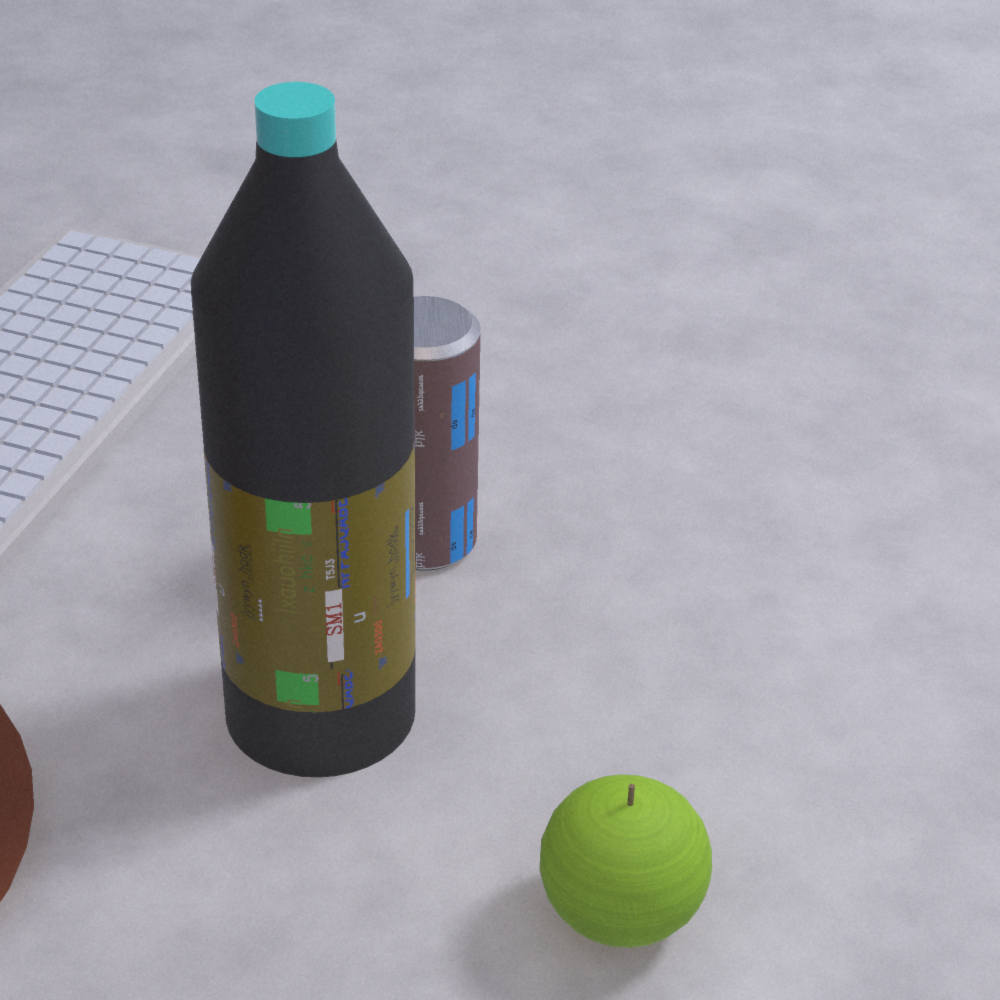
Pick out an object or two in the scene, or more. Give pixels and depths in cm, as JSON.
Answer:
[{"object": "bottle", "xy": [309, 452], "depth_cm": 82.3}]

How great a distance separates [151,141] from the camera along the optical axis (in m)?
1.40

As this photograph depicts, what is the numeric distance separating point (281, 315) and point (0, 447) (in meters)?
0.36

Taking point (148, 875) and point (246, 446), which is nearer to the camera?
point (246, 446)

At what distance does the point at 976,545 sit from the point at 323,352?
1.400 ft

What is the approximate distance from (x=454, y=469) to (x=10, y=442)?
252 millimetres

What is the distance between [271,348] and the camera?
794 millimetres

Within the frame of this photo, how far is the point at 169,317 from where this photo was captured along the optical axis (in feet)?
3.93

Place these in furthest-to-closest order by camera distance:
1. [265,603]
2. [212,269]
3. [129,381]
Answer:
1. [129,381]
2. [265,603]
3. [212,269]

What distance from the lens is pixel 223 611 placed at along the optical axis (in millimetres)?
902

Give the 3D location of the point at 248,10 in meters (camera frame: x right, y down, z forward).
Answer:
(-0.189, -0.368, 1.570)

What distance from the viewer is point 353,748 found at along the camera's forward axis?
92.6 cm

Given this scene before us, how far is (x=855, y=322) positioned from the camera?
1241 mm

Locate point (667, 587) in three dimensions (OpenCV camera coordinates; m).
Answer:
(0.084, 0.044, 1.043)

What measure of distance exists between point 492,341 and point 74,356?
23.9 cm

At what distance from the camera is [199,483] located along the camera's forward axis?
1.10 metres

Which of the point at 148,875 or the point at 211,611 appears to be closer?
the point at 148,875

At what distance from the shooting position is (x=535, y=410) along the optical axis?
45.75 inches
